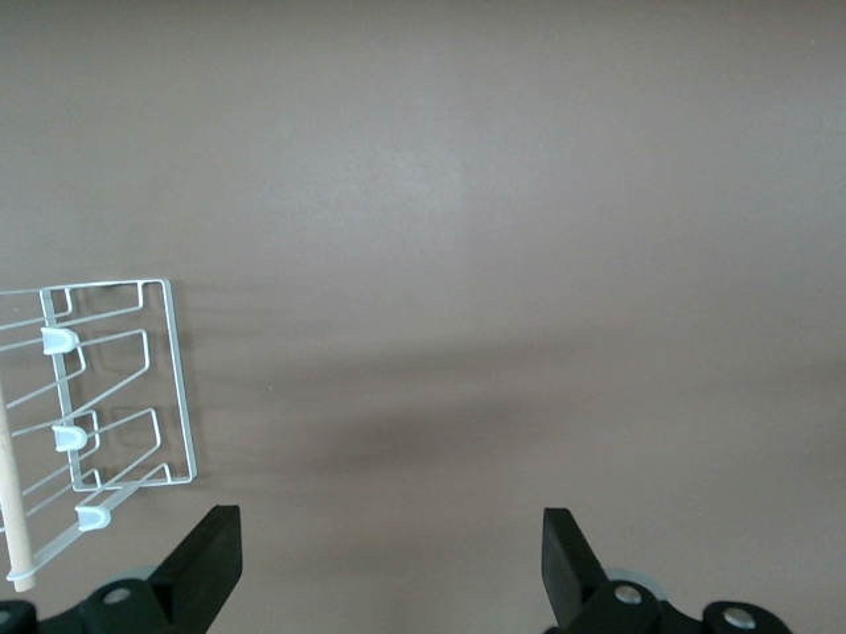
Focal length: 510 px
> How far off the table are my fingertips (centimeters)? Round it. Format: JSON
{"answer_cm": 39}
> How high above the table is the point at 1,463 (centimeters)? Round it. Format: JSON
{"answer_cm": 17}
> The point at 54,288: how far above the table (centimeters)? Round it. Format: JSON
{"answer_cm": 0}
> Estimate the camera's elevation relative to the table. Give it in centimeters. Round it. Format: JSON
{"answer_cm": 54}
